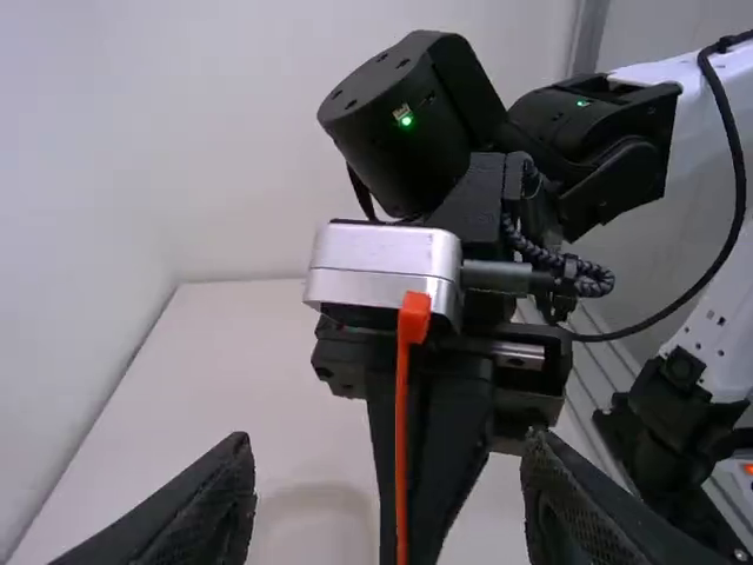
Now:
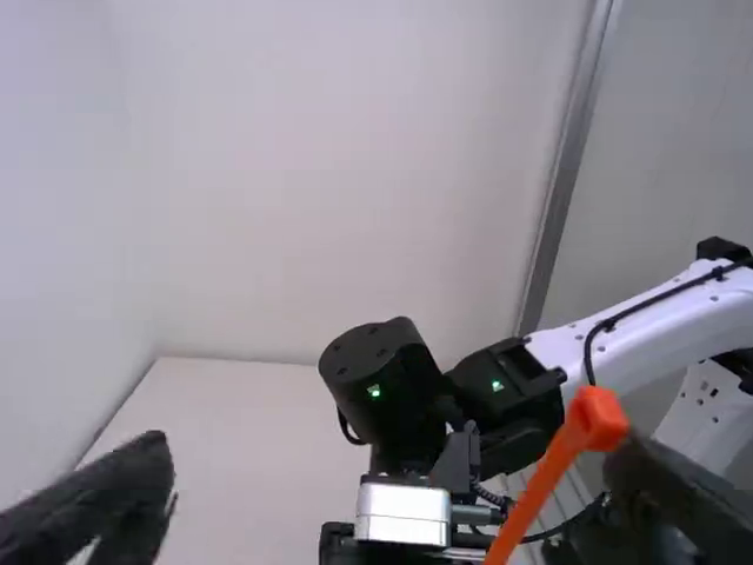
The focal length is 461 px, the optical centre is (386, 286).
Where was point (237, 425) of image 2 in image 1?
[265, 339]
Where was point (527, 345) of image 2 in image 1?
moved
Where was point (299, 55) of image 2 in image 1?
out of view
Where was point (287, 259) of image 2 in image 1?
[293, 165]
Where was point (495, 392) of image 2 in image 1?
moved
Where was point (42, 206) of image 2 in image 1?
[17, 118]
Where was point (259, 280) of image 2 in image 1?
[267, 192]
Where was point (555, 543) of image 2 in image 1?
[607, 411]
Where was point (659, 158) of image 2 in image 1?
out of view
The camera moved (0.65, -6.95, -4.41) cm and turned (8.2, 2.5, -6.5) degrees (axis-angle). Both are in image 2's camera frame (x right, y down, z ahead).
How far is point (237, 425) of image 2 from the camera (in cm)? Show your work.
In image 1: (265, 339)
Lens distortion: small
With the camera's turn undone = (265, 339) rotated by (-8.2, -2.5, 6.5) degrees = (231, 392)
Disparity in y = 392 - 425 = -33 px
Pixels from centre = 392 - 286 = 106 px
Depth = (focal length × move down - pixels from centre × move ahead) / disparity = (461 × (-6.95) - 106 × (-4.41)) / (-33) = (-3203.95 - (-467.46)) / (-33) = -2736.49 / (-33) = 82.9 cm
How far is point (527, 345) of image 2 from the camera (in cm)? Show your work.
In image 1: it moved, so can't triangulate
Depth ≈ 35.8 cm
